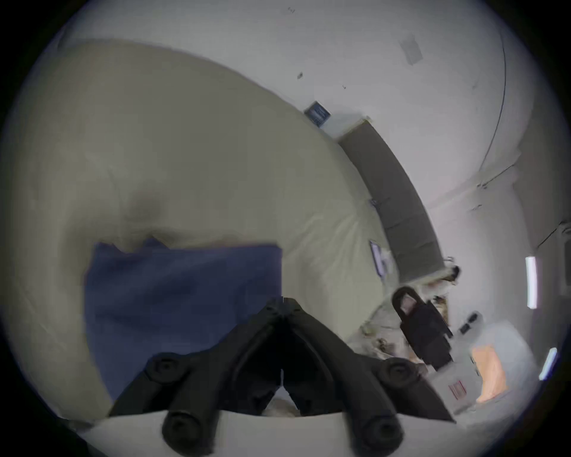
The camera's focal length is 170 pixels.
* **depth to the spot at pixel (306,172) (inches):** 19.4
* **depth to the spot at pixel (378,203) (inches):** 35.6
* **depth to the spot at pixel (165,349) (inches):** 4.1
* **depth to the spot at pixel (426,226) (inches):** 27.8
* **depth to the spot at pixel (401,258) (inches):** 30.5
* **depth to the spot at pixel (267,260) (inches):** 9.7
